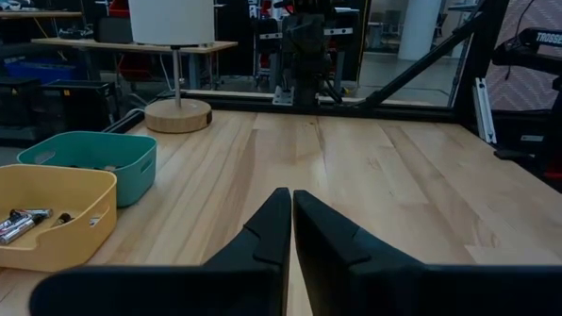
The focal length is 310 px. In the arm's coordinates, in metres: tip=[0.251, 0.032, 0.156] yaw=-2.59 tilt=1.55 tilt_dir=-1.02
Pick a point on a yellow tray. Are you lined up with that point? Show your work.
Yellow tray: pixel (35, 213)
Where the gripper would land if it went straight down: below the picture
Gap right in the picture ≈ -0.265 m
Gap up in the picture ≈ 0.198 m
Picture right, in the arm's axes = (cos(yaw), sin(yaw)) = (cos(-2.59), sin(-2.59)) = (-0.852, -0.524)
Picture up, in the arm's axes = (-sin(yaw), cos(yaw)) = (0.524, -0.852)
Move = gap right · picture right + gap up · picture up = -0.265 · (-0.852, -0.524) + 0.198 · (0.524, -0.852) = (0.330, -0.030) m
Target = tip + move = (0.251, 0.032) + (0.330, -0.030) = (0.581, 0.002) m
Distance to move = √(0.330² + (-0.030)²) = 0.331 m
Lined up (within 0.02 m)? 0.331 ≥ 0.02, so no
